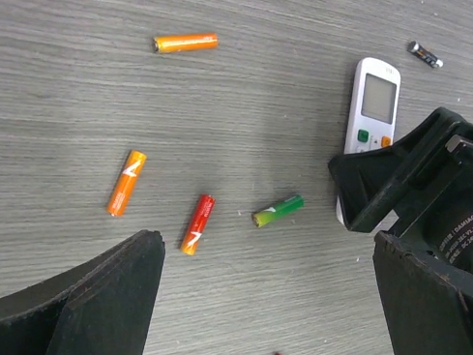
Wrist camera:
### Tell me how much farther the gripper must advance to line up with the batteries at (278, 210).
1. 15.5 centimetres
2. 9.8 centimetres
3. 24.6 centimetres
2. 9.8 centimetres

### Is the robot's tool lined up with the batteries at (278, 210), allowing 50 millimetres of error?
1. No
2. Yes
1. No

